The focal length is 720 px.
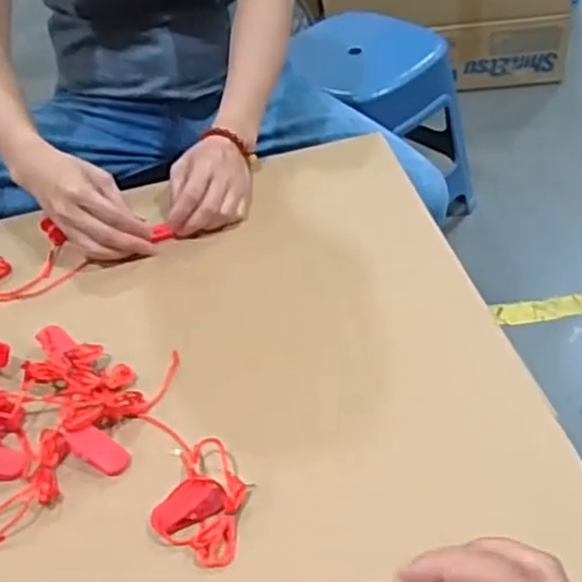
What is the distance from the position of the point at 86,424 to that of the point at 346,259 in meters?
0.265

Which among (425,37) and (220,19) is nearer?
(220,19)

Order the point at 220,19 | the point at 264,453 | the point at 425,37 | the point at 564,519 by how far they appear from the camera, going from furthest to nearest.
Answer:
1. the point at 425,37
2. the point at 220,19
3. the point at 264,453
4. the point at 564,519

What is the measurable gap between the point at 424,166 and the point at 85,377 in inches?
19.45

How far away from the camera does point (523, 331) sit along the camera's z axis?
3.645 ft

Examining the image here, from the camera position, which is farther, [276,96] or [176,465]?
[276,96]

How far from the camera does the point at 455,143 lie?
4.060 ft

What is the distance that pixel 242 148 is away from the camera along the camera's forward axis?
0.765m

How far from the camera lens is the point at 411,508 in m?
0.480

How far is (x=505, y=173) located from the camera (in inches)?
58.79

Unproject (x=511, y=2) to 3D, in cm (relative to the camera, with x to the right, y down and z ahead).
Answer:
(47.1, -61.3, 151.6)

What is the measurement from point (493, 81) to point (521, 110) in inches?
3.68

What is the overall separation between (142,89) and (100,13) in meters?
0.100

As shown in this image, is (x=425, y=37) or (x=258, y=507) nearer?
(x=258, y=507)

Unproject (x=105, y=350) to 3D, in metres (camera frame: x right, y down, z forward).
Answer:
(-0.152, 0.050, 0.608)

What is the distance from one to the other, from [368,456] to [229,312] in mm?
188

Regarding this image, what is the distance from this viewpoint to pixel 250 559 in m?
0.467

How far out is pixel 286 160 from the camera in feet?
2.608

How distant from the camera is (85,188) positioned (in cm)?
67.0

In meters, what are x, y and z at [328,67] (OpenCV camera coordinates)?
(0.062, -0.355, 1.158)

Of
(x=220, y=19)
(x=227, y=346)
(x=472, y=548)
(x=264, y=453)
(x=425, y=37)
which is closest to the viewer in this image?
(x=472, y=548)

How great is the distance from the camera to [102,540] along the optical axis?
0.486m

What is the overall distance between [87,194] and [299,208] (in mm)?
197
